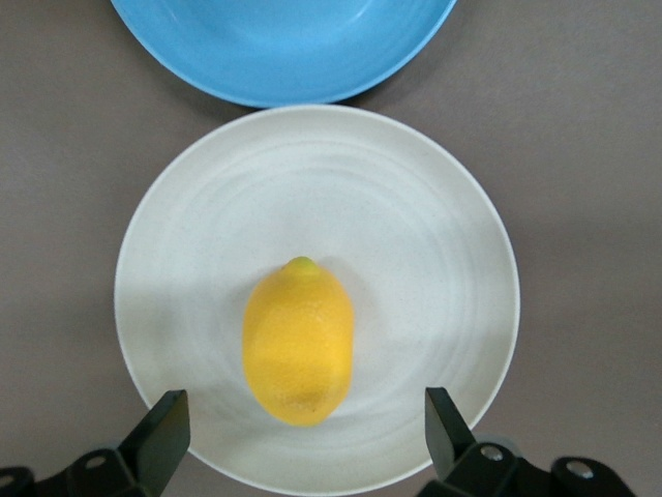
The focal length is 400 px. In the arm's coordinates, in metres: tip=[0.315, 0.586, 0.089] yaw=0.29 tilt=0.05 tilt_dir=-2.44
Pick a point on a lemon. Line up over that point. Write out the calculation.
Lemon: at (297, 339)
Where the gripper would land: (312, 370)
Offset right in the picture: about -0.006 m
Offset up in the picture: about 0.014 m
Picture right, in the arm's axes = (cos(yaw), sin(yaw)) = (cos(0.29), sin(0.29)) = (0.958, 0.286)
Picture up, in the arm's axes = (-sin(yaw), cos(yaw)) = (-0.286, 0.958)
Move = offset right * picture right + offset up * picture up = -0.006 * (0.958, 0.286) + 0.014 * (-0.286, 0.958) = (-0.010, 0.012) m
New position = tip + move = (0.315, 0.586) + (-0.010, 0.012) = (0.305, 0.598) m
Distance to move = sqrt((-0.010)^2 + 0.012^2) = 0.016 m
Lined up before the move (within 0.02 m)? 0.016 < 0.02, so yes
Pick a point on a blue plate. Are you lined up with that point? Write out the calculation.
Blue plate: at (249, 52)
Where the gripper would land: (312, 370)
Offset right in the picture: about -0.037 m
Offset up in the picture: about 0.160 m
Picture right, in the arm's axes = (cos(yaw), sin(yaw)) = (cos(0.29), sin(0.29)) = (0.958, 0.286)
Picture up, in the arm's axes = (-sin(yaw), cos(yaw)) = (-0.286, 0.958)
Move = offset right * picture right + offset up * picture up = -0.037 * (0.958, 0.286) + 0.160 * (-0.286, 0.958) = (-0.081, 0.143) m
New position = tip + move = (0.315, 0.586) + (-0.081, 0.143) = (0.234, 0.729) m
Distance to move = sqrt((-0.081)^2 + 0.143^2) = 0.164 m
Lined up (within 0.02 m)? 0.164 >= 0.02, so no
